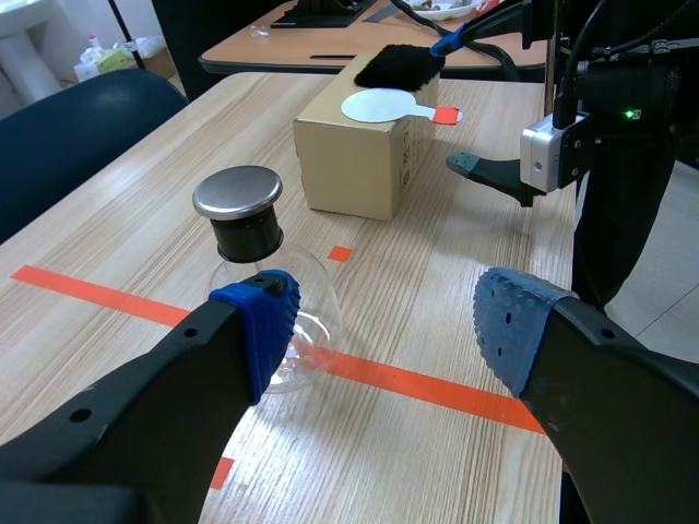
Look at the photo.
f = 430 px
Question: What's the distance from my viewpoint to the spot at pixel <358, 354> (inches)? Round it. Just the number.
Answer: 13

Question: Quick one: how much further out is the spot at pixel <433, 159> than the spot at pixel <555, 486> (inches)? Round it. Just the number.
Answer: 10

Question: Distance of the spot at pixel <249, 110> from the lens (inches)? Round it. Just the number.
Answer: 27

Question: what depth is the spot at pixel <488, 428> at
In inches, please. Round it. Just the number.
Answer: 11

Question: is the spot at pixel <675, 300> behind the spot at pixel <245, 451> depth-wise
Write 1 for yes and 0 for no.
Answer: 1

